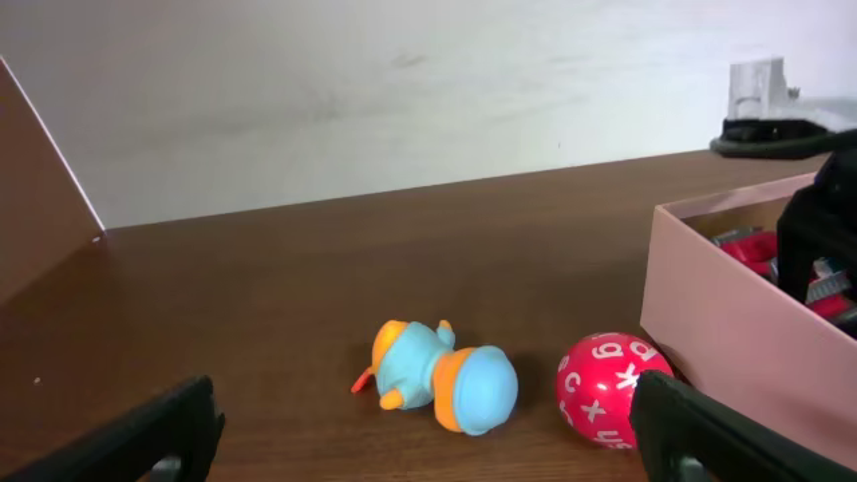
> Would the red ball be on the right or left hand side of a person facing the camera head-on?
1: left
2: right
1
> To give the blue-and-orange duck toy more sideways clearance from the red ball, which way should the blue-and-orange duck toy be slid in the image, left or right?
1: right
2: left
2
